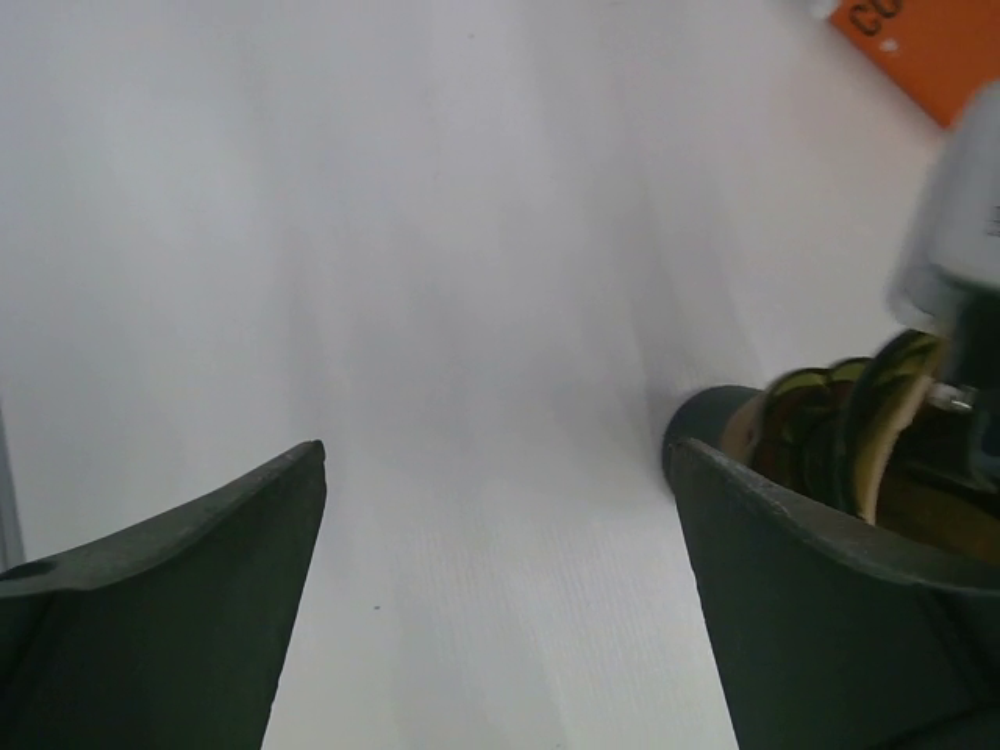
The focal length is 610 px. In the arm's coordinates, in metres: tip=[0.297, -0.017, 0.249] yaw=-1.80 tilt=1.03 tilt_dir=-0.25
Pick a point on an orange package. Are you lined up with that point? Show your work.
Orange package: pixel (935, 46)
Where the gripper would land if lowered vertically: (485, 462)
Gap right in the image ≈ 0.288 m
Gap up in the image ≈ 0.263 m
Image right, in the arm's axes = (cos(yaw), sin(yaw)) = (cos(-1.80), sin(-1.80)) = (-0.227, -0.974)
Image up, in the arm's axes = (-sin(yaw), cos(yaw)) = (0.974, -0.227)
Move = gap right * image right + gap up * image up = 0.288 * (-0.227, -0.974) + 0.263 * (0.974, -0.227) = (0.191, -0.340) m
New position = tip + move = (0.297, -0.017) + (0.191, -0.340) = (0.488, -0.357) m
Distance to move = sqrt(0.191^2 + (-0.340)^2) = 0.390 m
Lined up (within 0.02 m)? 0.390 >= 0.02, so no
